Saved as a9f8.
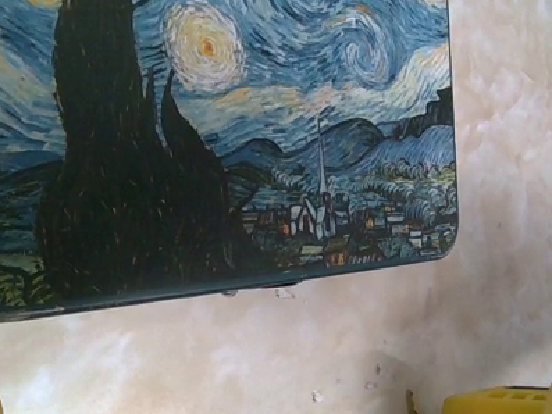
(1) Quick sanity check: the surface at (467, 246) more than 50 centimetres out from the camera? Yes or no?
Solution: no
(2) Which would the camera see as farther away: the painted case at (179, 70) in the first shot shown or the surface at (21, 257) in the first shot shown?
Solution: The painted case at (179, 70) in the first shot shown, by depth.
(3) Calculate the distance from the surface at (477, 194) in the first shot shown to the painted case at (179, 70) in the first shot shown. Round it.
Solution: Best guess: 28 centimetres.
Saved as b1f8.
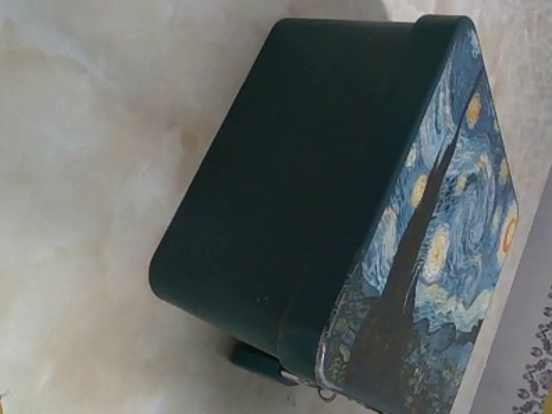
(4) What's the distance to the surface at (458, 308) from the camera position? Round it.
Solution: Maybe 25 centimetres.
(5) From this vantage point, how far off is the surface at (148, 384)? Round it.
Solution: The camera is 21 centimetres from the surface at (148, 384).
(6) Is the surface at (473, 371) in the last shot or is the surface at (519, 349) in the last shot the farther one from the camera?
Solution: The surface at (519, 349) in the last shot, it's more distant.
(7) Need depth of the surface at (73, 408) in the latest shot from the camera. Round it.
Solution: Close to 18 centimetres.
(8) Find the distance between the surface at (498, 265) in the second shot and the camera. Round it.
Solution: 29 centimetres or so.
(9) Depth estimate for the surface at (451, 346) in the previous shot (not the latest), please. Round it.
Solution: Looks like 33 centimetres.
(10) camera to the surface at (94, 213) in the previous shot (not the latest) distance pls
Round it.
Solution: Looks like 12 centimetres.
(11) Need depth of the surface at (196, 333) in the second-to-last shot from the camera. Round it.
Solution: Around 22 centimetres.
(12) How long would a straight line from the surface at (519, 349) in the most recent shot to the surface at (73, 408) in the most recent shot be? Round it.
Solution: My estimate is 73 centimetres.
